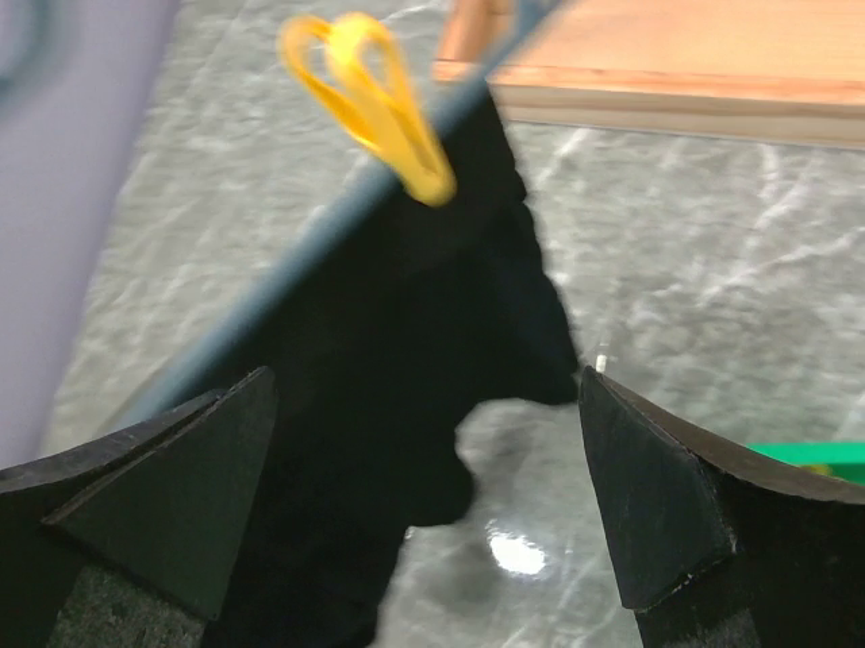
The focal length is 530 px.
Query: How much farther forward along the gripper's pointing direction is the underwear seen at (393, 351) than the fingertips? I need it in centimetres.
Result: ~4.0 centimetres
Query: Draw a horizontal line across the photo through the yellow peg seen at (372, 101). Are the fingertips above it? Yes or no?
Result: no
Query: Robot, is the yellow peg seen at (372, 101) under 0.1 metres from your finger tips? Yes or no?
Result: yes
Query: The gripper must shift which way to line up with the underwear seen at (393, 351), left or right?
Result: left
